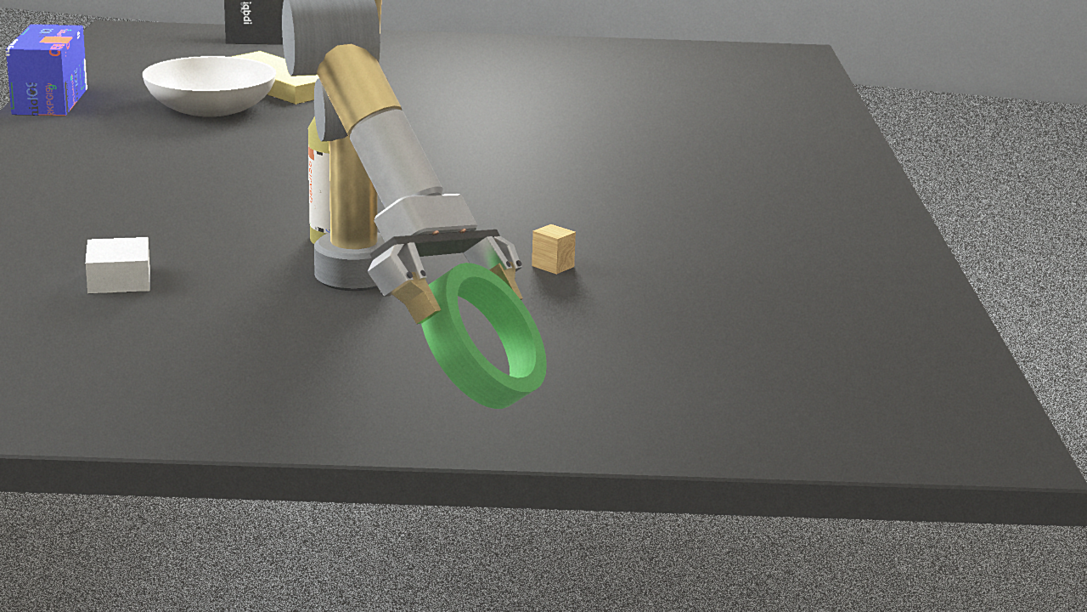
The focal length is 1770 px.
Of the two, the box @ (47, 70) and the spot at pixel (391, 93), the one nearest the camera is the spot at pixel (391, 93).
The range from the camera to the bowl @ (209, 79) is 2.11 meters.
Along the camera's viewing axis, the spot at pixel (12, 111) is 2.01 meters out.
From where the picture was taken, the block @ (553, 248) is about 1.60 meters away.
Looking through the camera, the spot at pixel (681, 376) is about 1.41 meters away.
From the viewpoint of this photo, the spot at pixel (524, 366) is 1.19 meters away.
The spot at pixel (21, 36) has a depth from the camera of 2.04 meters.
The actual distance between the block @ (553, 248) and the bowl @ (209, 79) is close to 0.69 meters.
